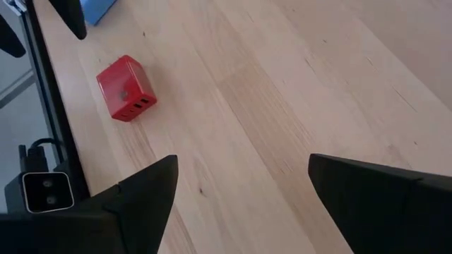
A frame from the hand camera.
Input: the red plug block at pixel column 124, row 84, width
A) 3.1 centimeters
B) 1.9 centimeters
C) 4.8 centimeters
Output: C) 4.8 centimeters
